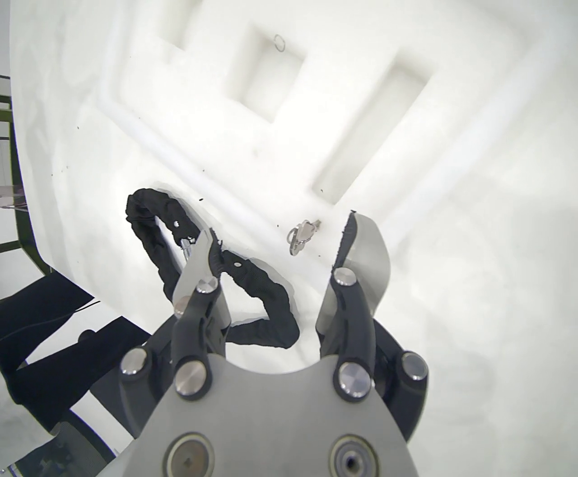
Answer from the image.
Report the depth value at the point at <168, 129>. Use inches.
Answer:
It's 7.6 in away.
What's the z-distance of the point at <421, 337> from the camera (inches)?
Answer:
7.5 in or so.
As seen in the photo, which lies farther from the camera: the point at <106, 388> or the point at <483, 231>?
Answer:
The point at <106, 388> lies farther out.
